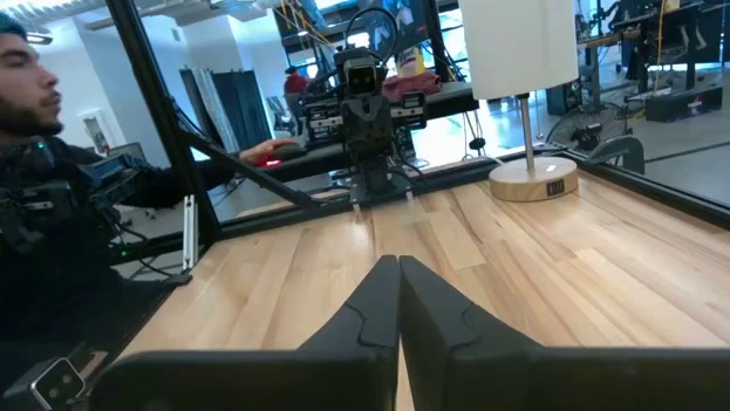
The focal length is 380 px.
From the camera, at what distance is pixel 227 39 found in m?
5.032

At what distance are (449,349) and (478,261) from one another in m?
0.439

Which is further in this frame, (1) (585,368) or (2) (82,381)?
(2) (82,381)

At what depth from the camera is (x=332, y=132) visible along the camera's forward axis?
586mm

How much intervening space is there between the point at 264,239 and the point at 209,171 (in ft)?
0.682

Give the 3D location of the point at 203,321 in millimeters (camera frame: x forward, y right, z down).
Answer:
(501, -214, 154)

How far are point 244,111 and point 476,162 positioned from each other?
5186 millimetres

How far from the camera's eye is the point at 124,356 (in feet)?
1.533

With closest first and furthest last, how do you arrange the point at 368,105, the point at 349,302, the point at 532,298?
the point at 349,302 → the point at 532,298 → the point at 368,105

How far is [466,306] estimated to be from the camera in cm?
7.5

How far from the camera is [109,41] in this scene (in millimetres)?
4679

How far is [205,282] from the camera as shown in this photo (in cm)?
61.5

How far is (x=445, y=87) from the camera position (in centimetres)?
119.1

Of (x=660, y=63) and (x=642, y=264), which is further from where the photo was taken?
(x=660, y=63)

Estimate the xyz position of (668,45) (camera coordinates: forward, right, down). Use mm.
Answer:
(3604, 2878, -1521)

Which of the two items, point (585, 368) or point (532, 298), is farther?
point (532, 298)

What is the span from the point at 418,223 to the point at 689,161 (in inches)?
118.34

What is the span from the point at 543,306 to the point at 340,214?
18.15 inches

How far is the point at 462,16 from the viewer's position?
0.597 m

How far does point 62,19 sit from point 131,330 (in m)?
5.584

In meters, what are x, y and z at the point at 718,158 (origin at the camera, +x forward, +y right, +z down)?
(2.589, 2.411, -0.319)

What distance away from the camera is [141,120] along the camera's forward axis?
16.278 ft

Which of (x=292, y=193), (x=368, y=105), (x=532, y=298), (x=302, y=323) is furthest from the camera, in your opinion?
(x=292, y=193)
